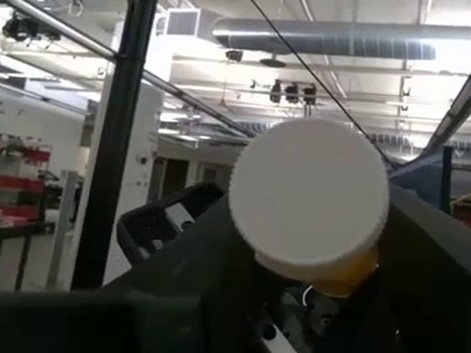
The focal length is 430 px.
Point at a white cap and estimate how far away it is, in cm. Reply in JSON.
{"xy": [308, 179], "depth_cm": 6.8}
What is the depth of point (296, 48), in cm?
340.0
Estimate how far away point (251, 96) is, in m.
4.848
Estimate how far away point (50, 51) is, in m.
4.237
